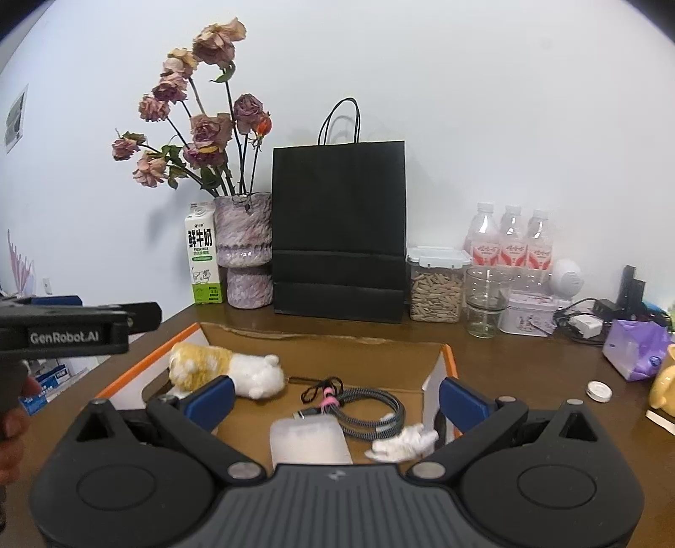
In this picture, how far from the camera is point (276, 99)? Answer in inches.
23.4 inches.
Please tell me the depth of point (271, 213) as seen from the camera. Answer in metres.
Roughly 0.623 metres.
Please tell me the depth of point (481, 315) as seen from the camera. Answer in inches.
About 20.1 inches.
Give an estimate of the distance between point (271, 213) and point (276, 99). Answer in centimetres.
Around 27.8 centimetres, point to point.
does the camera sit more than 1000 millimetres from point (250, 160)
No
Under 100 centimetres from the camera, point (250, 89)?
Yes
